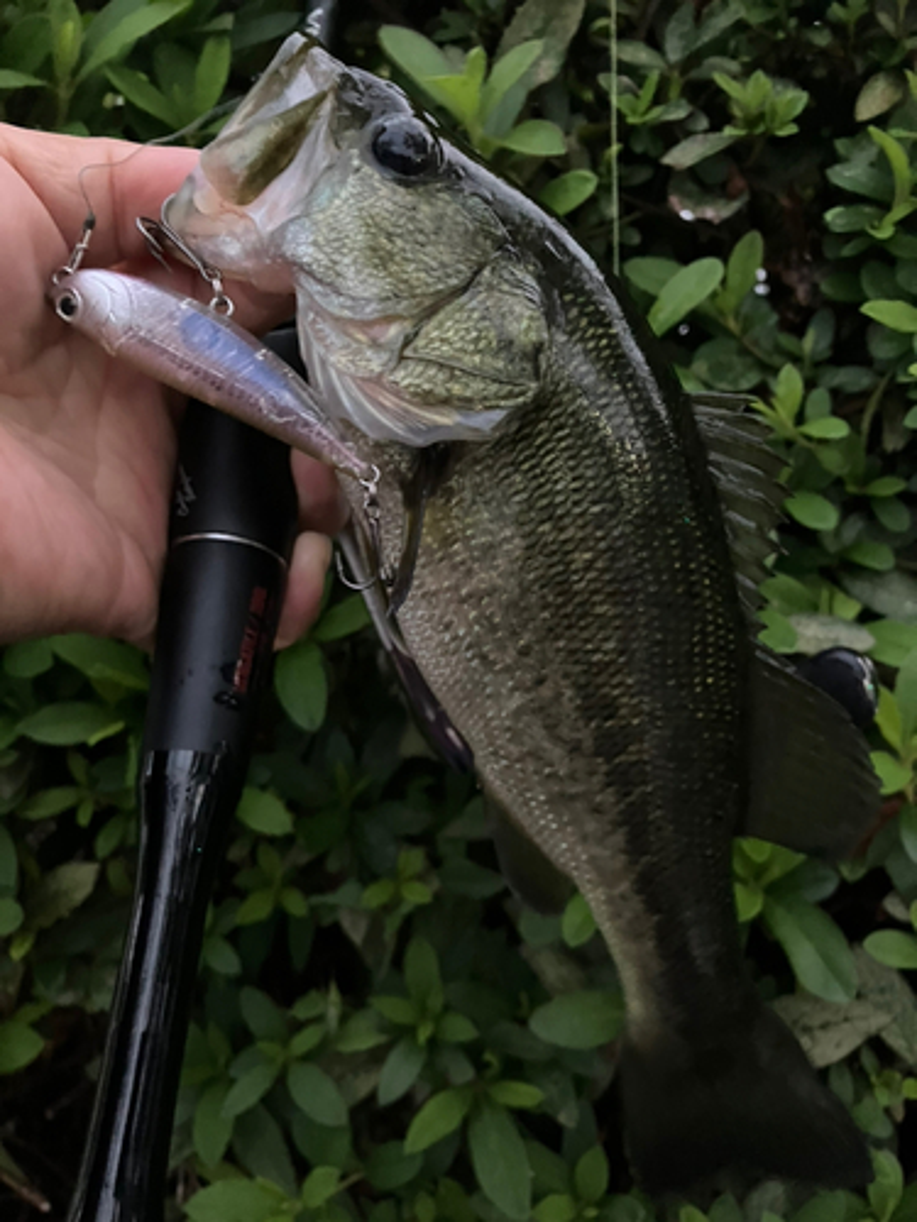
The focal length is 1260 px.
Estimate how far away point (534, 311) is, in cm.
24.4
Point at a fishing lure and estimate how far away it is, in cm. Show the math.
Pixel: (204, 355)
Opposite edges: (69, 257), (377, 482)
Size in the image = √((377 - 69)² + (482 - 257)²) = 381 px
Physical size ≈ 7.0 cm
Distance from the camera = focal length × physical size / size in the image = 1260 × 7.0 / 381 = 23.1 cm
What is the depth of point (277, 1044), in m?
0.31
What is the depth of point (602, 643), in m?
0.26
